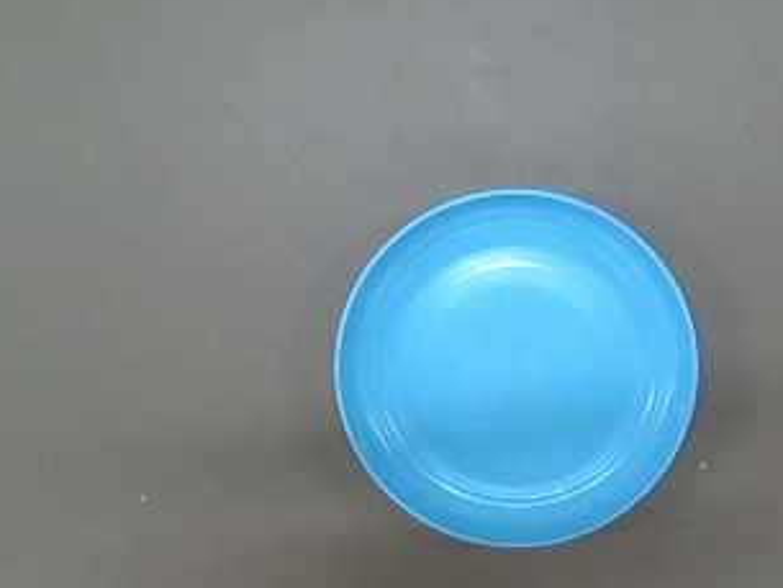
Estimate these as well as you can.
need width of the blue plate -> 20.0 cm
